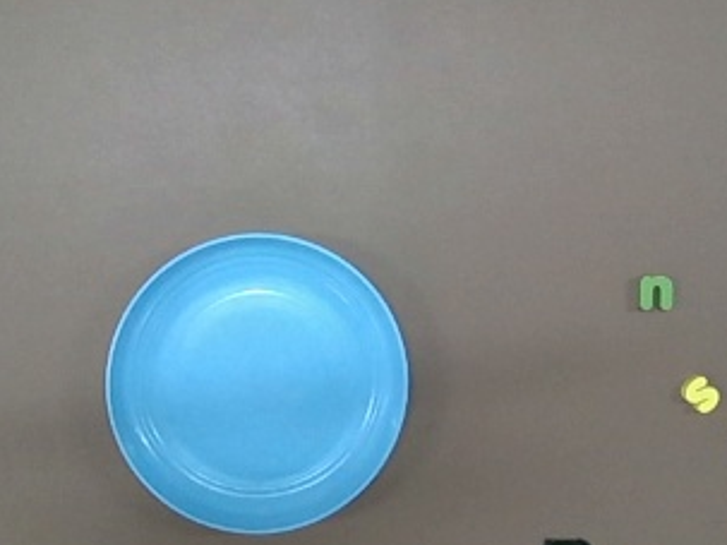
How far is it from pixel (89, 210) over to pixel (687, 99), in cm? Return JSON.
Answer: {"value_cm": 42.0}
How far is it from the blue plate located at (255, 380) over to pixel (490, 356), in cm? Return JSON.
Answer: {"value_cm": 16.3}
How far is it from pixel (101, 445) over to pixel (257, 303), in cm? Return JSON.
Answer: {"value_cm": 14.4}
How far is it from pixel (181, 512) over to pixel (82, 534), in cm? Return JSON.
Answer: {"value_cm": 7.6}
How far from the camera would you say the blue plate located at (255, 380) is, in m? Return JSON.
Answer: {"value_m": 0.634}
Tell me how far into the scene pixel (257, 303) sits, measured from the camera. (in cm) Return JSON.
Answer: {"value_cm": 63.0}
